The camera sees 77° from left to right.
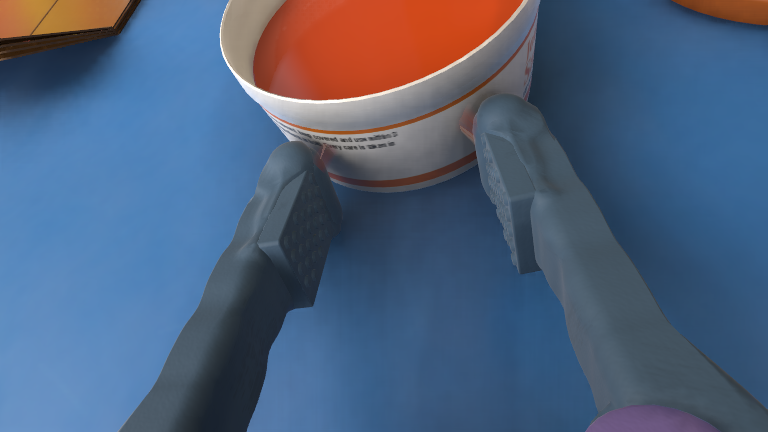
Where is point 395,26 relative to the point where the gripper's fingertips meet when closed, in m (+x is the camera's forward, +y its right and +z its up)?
(0.010, -0.002, 0.043)

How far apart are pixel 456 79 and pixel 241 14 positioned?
0.08 m

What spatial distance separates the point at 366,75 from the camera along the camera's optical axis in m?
0.14

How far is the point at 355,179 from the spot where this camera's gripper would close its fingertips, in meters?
0.02

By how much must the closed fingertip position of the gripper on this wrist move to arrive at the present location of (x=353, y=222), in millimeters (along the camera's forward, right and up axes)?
(14, -15, -15)

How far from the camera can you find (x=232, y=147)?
18.1cm

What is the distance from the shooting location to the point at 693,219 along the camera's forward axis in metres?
0.12

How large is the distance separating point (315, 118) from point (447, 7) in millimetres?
57

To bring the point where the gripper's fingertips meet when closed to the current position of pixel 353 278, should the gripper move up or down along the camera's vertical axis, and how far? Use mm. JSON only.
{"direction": "down", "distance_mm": 31}

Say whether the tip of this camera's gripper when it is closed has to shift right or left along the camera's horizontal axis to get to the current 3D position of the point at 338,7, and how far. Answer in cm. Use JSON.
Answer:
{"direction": "left", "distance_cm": 2.0}

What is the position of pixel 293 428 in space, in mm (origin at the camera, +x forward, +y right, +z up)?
(121, -23, -53)

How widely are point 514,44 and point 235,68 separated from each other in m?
0.08

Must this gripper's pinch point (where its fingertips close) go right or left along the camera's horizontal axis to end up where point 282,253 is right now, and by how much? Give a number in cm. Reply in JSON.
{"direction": "left", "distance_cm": 2.7}

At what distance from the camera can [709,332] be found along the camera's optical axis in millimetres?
108

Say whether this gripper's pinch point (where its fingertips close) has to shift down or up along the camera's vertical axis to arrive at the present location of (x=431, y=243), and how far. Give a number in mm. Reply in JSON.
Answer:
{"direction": "down", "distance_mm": 21}

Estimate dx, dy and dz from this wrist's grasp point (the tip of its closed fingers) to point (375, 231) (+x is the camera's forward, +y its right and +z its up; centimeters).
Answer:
(1.0, -0.8, -1.8)

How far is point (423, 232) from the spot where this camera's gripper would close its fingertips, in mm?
20

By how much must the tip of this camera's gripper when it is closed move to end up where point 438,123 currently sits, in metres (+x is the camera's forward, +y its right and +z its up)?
(-0.013, 0.008, 0.010)

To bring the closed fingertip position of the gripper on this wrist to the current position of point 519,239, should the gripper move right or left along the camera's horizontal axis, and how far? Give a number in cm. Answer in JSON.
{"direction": "right", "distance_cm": 2.3}

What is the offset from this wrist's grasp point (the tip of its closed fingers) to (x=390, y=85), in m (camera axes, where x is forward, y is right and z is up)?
(-0.003, -0.004, 0.022)
